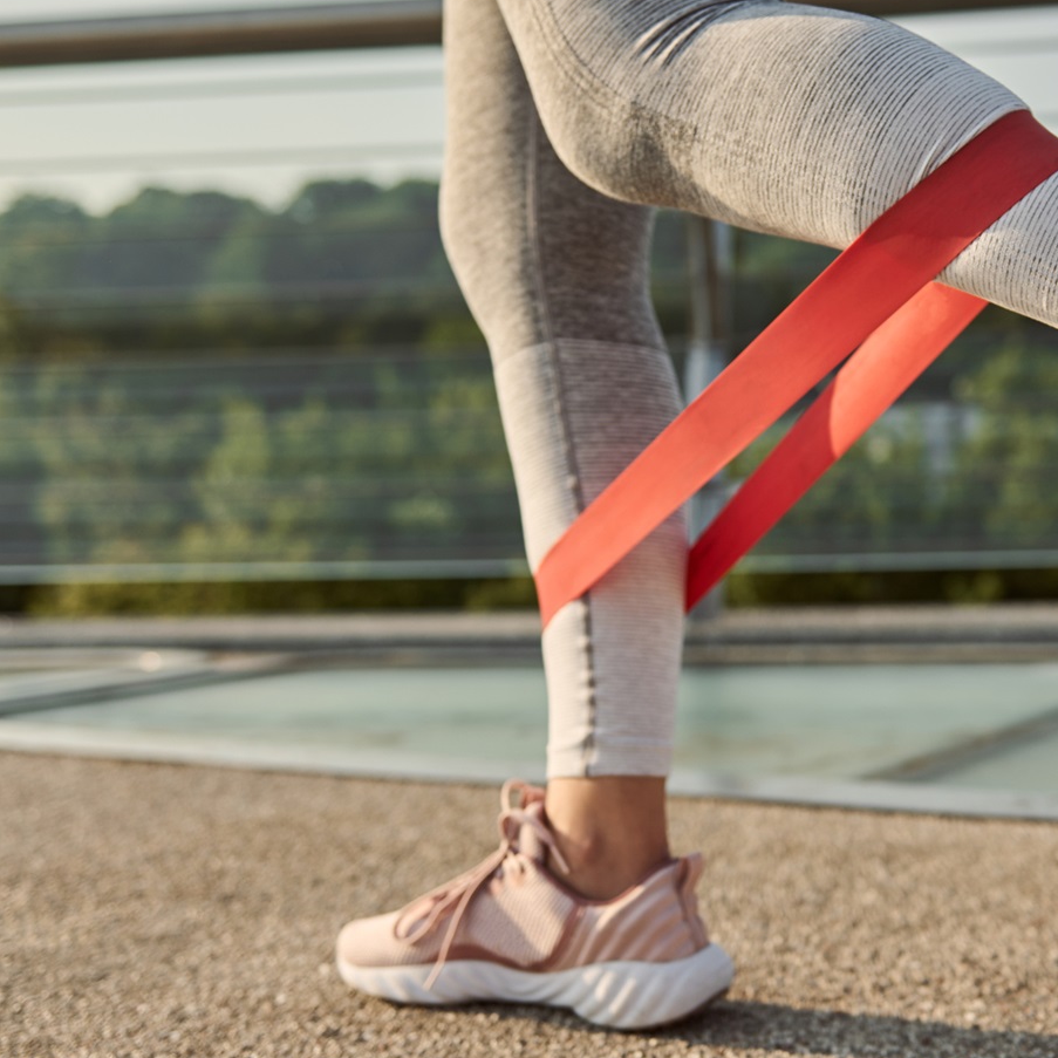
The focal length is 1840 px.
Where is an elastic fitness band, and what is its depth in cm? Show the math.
Pixel: (799, 356)
Edge pixels: (543, 621), (1051, 135)
Size in the image = √((1051 − 543)² + (621 − 135)²) = 703 px
Real size ≈ 33.6 cm
Distance = focal length × real size ÷ size in the image = 1840 × 33.6 ÷ 703 = 87.9 cm
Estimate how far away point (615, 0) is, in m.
0.828
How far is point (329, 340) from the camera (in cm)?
317.1
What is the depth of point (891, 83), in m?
0.771
